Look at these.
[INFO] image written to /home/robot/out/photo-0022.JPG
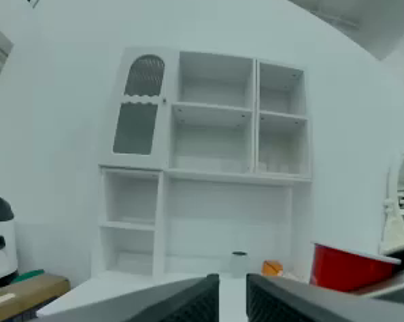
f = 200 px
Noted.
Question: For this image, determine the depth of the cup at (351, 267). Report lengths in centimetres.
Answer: 10.5

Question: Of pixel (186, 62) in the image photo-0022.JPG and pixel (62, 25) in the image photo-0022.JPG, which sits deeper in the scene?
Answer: pixel (62, 25) in the image photo-0022.JPG

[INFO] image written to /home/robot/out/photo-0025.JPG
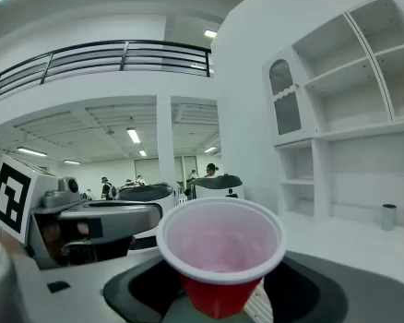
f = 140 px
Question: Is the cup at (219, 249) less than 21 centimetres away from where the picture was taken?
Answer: yes

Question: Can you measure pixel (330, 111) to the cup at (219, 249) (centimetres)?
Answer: 107.8

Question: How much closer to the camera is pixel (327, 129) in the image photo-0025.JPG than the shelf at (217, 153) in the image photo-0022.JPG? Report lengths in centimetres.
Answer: 45.6

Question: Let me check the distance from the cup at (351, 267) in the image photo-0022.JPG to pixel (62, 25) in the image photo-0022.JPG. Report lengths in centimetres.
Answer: 217.6

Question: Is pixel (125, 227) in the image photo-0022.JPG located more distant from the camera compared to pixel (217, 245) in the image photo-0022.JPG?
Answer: no

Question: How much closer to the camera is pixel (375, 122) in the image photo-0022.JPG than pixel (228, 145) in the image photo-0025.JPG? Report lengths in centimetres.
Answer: 84.3

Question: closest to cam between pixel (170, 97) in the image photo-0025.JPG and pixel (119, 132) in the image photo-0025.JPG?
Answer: pixel (170, 97) in the image photo-0025.JPG

